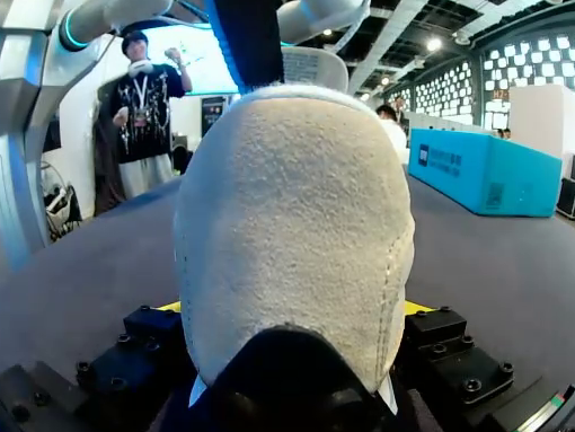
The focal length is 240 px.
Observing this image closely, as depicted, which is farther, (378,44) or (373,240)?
(378,44)

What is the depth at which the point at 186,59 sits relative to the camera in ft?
4.850

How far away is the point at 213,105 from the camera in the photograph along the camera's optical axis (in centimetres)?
422.2

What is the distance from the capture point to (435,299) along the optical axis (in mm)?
151

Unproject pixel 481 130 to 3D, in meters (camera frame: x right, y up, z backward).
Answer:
(5.212, 2.278, -4.471)

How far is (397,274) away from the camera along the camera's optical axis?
6.2cm

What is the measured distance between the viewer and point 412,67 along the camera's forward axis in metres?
5.714

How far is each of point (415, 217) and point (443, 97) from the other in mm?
7812

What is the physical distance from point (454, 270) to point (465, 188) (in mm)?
262

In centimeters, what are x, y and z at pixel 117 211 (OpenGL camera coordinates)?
(-28.8, 0.5, -32.7)

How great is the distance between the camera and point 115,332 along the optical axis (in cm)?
11.4

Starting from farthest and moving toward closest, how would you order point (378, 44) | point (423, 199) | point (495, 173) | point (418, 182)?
1. point (378, 44)
2. point (418, 182)
3. point (423, 199)
4. point (495, 173)

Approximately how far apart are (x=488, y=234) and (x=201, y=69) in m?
2.026

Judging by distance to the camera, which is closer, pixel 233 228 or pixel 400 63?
pixel 233 228

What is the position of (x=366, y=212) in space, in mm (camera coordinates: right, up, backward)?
(21, 1, -60)

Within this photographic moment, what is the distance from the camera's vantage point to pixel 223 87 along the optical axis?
5.455 ft

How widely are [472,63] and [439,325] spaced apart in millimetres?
7825

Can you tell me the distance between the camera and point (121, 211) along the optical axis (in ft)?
1.075

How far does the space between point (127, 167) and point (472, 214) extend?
165.5cm

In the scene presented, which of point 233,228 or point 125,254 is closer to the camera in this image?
point 233,228

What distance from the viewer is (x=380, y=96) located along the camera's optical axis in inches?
248.09

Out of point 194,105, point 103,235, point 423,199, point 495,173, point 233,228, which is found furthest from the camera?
point 194,105

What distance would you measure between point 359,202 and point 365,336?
0.039 m
